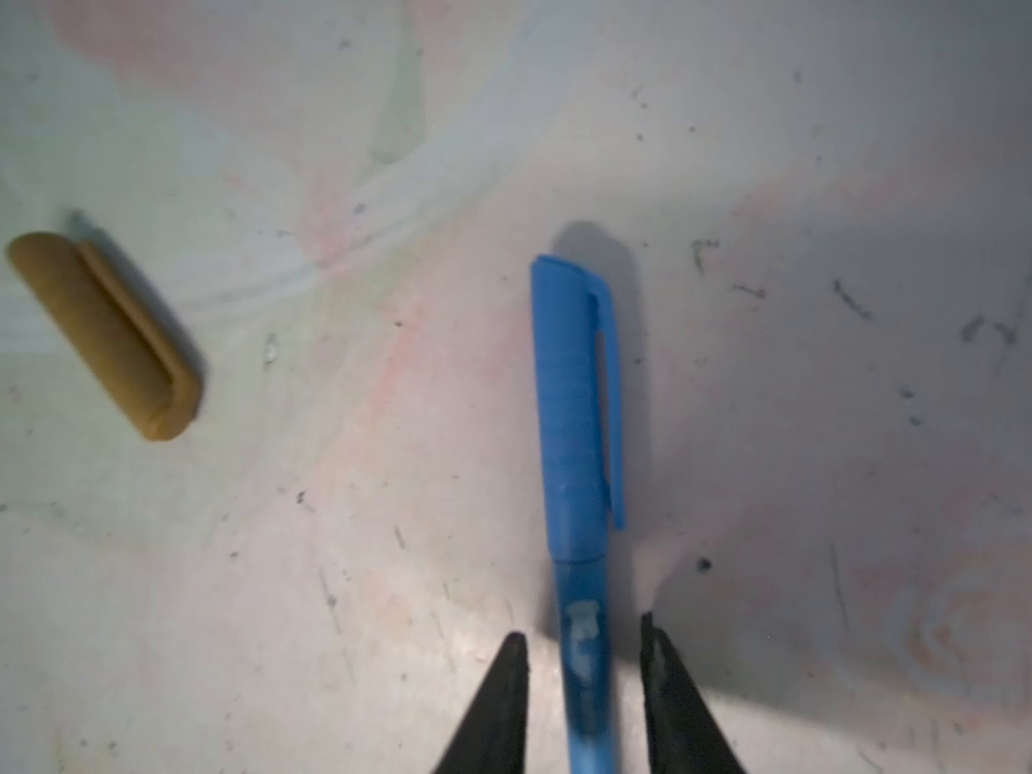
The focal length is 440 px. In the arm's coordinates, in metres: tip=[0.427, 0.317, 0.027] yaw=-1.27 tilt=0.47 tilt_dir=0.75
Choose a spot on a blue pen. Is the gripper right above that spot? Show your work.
Blue pen: pixel (576, 429)
Where the gripper would land: (575, 655)
Gap right in the picture: about 0.001 m
Gap up in the picture: about 0.046 m
Picture right, in the arm's axes = (cos(yaw), sin(yaw)) = (cos(-1.27), sin(-1.27)) = (0.296, -0.955)
Picture up, in the arm's axes = (-sin(yaw), cos(yaw)) = (0.955, 0.296)
Move = gap right * picture right + gap up * picture up = 0.001 * (0.296, -0.955) + 0.046 * (0.955, 0.296) = (0.044, 0.013) m
Goal = tip + move = (0.427, 0.317) + (0.044, 0.013) = (0.471, 0.330) m
Length of the move = sqrt(0.044^2 + 0.013^2) = 0.046 m
Lined up (within 0.02 m)? 0.046 >= 0.02, so no
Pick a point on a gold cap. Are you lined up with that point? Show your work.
Gold cap: pixel (106, 336)
Where the gripper would land: (575, 655)
Gap right in the picture: about -0.117 m
Gap up in the picture: about 0.067 m
Picture right, in the arm's axes = (cos(yaw), sin(yaw)) = (cos(-1.27), sin(-1.27)) = (0.296, -0.955)
Picture up, in the arm's axes = (-sin(yaw), cos(yaw)) = (0.955, 0.296)
Move = gap right * picture right + gap up * picture up = -0.117 * (0.296, -0.955) + 0.067 * (0.955, 0.296) = (0.029, 0.132) m
Goal = tip + move = (0.427, 0.317) + (0.029, 0.132) = (0.456, 0.449) m
Length of the move = sqrt(0.029^2 + 0.132^2) = 0.135 m
Lined up (within 0.02 m)? 0.135 >= 0.02, so no
